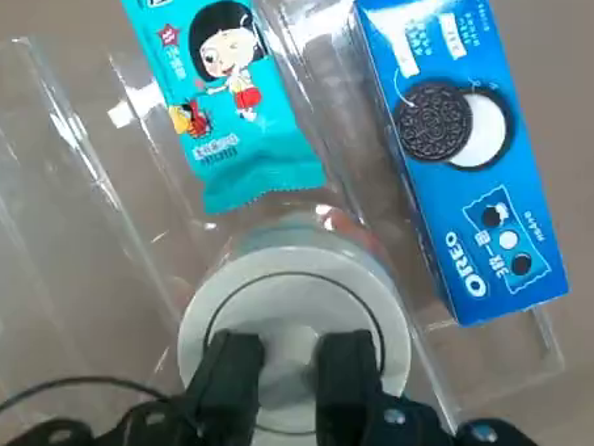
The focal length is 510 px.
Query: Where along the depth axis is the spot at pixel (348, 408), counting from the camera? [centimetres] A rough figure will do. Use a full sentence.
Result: The spot at pixel (348, 408) appears at a camera distance of 12 cm.
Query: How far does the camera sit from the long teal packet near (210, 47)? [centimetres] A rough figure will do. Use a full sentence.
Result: The z-distance from the camera to the long teal packet near (210, 47) is 20 cm.
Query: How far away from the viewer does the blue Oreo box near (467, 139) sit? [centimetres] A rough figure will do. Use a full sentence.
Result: In camera coordinates, the blue Oreo box near (467, 139) has a depth of 24 cm.
